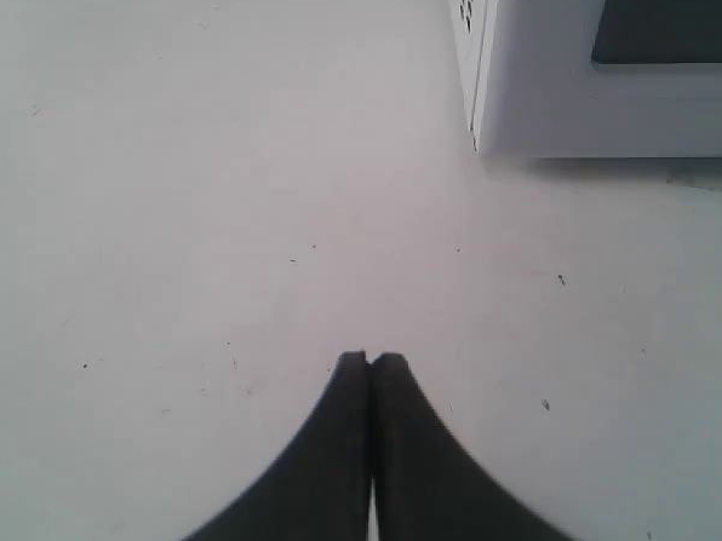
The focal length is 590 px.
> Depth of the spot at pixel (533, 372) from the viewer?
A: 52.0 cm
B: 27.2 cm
B
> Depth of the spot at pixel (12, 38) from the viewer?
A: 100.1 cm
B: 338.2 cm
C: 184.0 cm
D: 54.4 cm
D
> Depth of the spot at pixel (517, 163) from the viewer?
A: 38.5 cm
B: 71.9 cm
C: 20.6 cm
A
